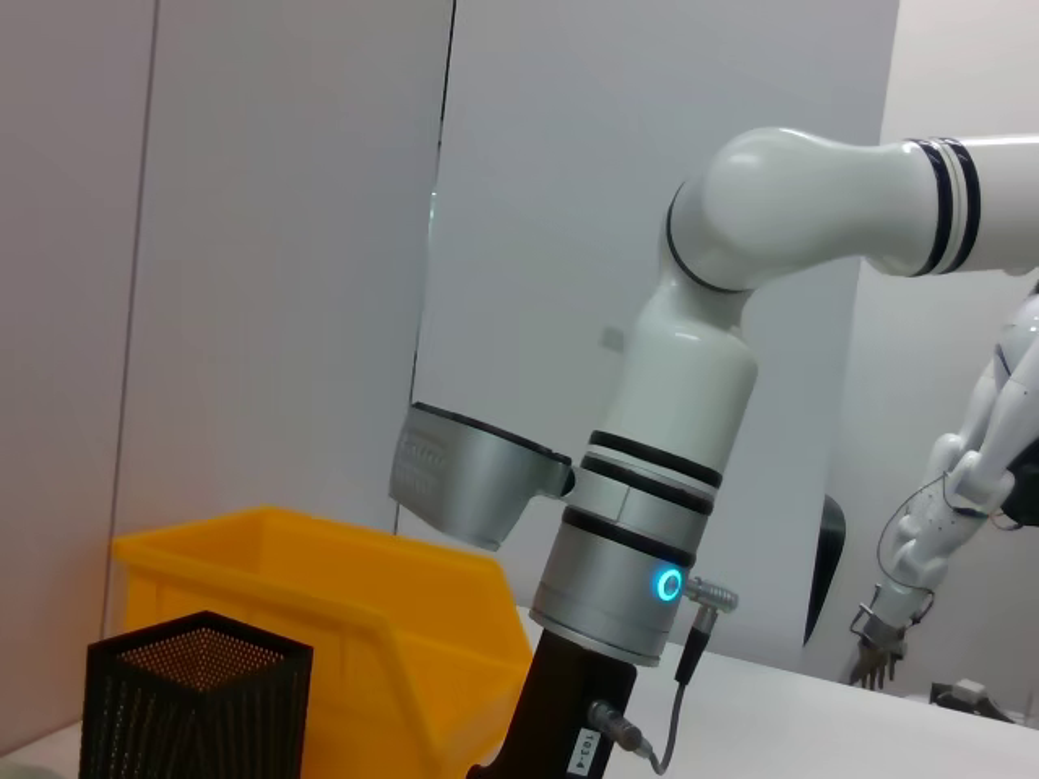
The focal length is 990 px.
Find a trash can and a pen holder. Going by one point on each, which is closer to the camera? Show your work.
Trash can: pixel (325, 601), depth ≈ 51.1 cm
Pen holder: pixel (195, 698), depth ≈ 40.6 cm
Compare the depths: 40.6 < 51.1
Closer: pen holder
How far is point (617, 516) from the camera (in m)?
0.388
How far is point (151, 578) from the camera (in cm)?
55.6
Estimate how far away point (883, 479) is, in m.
2.499
